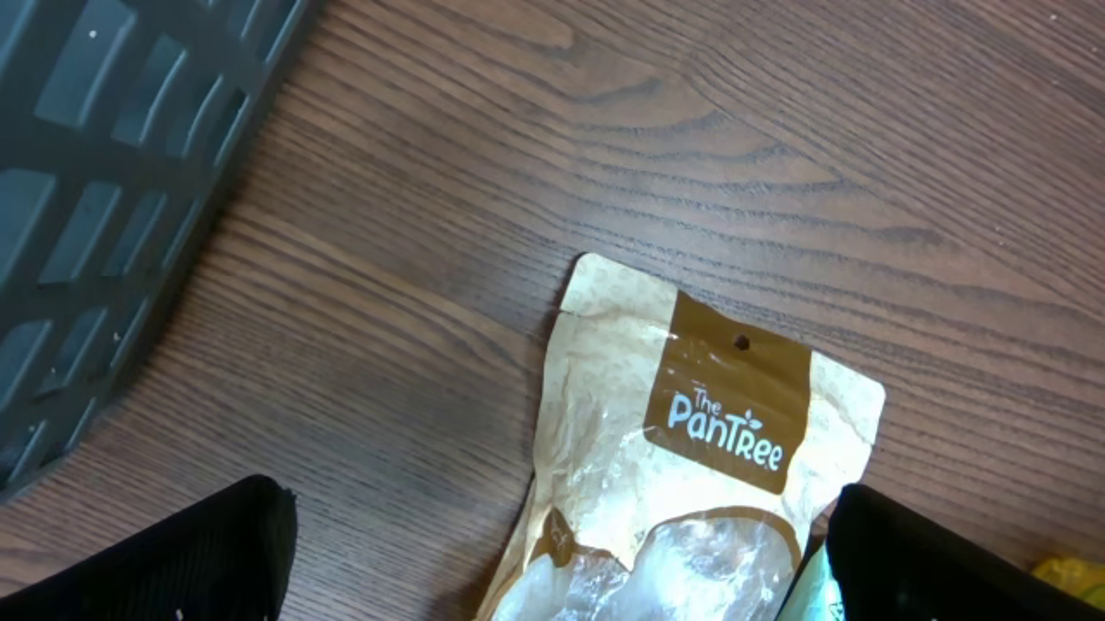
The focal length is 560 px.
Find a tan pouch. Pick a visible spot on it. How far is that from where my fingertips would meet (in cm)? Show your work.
Where the fingertips would meet: at (548, 510), depth ≈ 9.5 cm
Tan pouch: at (708, 425), depth ≈ 21.6 cm
Forward = object depth − fingertip depth = 21.6 − 9.5 = 12.1 cm
Right of the fingertips ≈ 6.1 cm
Down from the fingertips ≈ 1.0 cm
Distance = √(forward² + right² + down²) = √(12.1² + 6.1² + 1.0²) = 13.6 cm
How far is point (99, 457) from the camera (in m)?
0.224
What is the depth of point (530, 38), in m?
0.227
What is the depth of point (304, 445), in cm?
23.2
